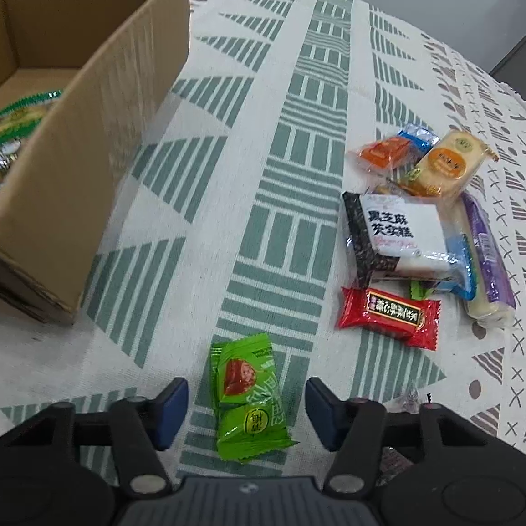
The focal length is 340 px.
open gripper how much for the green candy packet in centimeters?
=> 2.8
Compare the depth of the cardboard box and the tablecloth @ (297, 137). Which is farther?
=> tablecloth
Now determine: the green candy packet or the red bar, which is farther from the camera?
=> red bar
